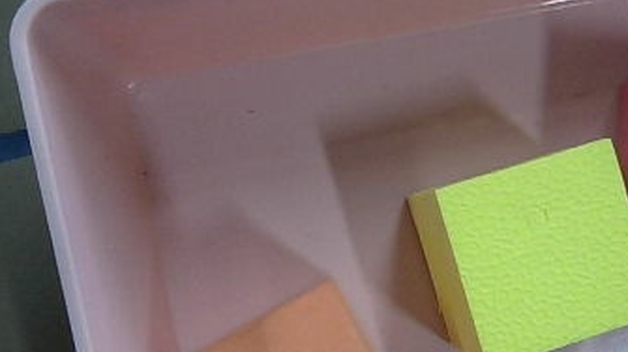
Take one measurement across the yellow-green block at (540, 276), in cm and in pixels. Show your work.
Real size ≈ 6.0 cm
Endpoints: (508, 168), (561, 346)
Apparent size = √((561 − 508)² + (346 − 168)²) = 186 px
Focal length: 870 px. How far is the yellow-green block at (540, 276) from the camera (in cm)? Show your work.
Depth = focal length × real size ÷ apparent size = 870 × 6.0 ÷ 186 = 28.1 cm
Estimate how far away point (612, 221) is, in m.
0.286
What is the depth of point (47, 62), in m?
0.241
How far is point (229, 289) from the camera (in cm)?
32.9
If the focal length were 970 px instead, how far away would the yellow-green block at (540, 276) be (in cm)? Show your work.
Depth = focal length × real size ÷ apparent size = 970 × 6.0 ÷ 186 = 31.3 cm
